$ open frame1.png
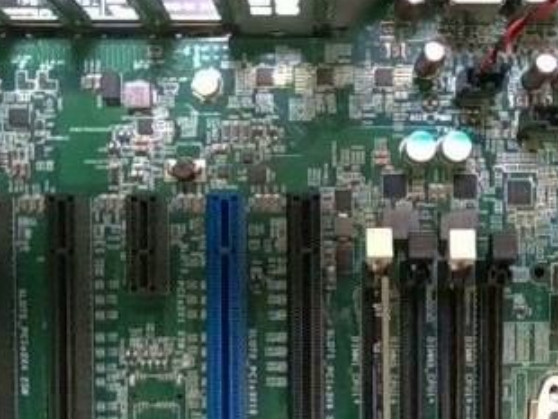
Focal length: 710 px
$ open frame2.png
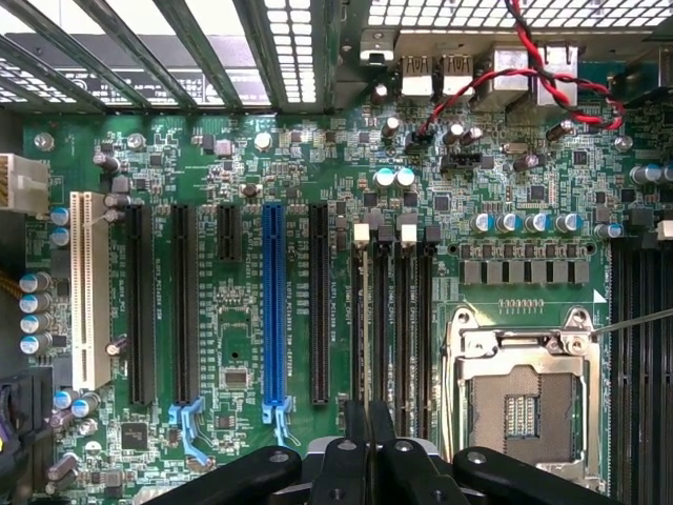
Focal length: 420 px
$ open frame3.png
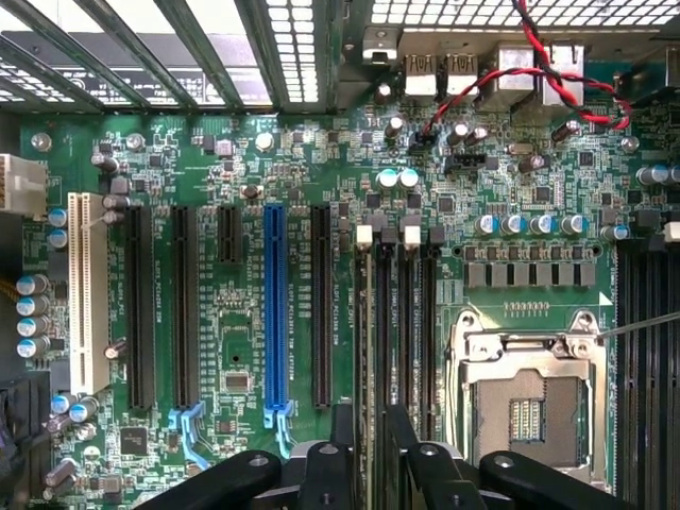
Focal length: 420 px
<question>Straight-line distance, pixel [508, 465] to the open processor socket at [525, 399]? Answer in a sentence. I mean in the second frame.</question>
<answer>The Euclidean distance from pixel [508, 465] to the open processor socket at [525, 399] measures 11cm.</answer>
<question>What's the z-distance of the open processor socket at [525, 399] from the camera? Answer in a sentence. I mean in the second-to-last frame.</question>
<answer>Relative to the camera, the open processor socket at [525, 399] sits at a depth of 20cm.</answer>
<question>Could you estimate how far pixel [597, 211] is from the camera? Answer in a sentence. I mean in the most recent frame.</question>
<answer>Pixel [597, 211] lies at roughly 20cm from the camera.</answer>
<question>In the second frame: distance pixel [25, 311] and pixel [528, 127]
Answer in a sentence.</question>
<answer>The actual distance between pixel [25, 311] and pixel [528, 127] is close to 25cm.</answer>
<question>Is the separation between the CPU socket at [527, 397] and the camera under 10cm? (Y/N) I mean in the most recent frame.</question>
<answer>N</answer>
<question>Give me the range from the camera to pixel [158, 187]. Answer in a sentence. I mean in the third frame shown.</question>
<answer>The camera's distance to pixel [158, 187] comes out to 19cm.</answer>
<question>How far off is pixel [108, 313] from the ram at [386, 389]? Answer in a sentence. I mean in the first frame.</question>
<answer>Measured in 3D, the distance from the ram at [386, 389] to pixel [108, 313] is 8cm.</answer>
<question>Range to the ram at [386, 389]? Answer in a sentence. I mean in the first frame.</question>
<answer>The camera's distance to the ram at [386, 389] comes out to 18cm.</answer>
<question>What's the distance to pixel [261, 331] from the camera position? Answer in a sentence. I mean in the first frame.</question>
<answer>The depth of pixel [261, 331] is 19cm.</answer>
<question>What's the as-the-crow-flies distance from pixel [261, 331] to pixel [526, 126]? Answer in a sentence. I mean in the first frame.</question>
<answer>From pixel [261, 331] to pixel [526, 126] it is 9cm.</answer>
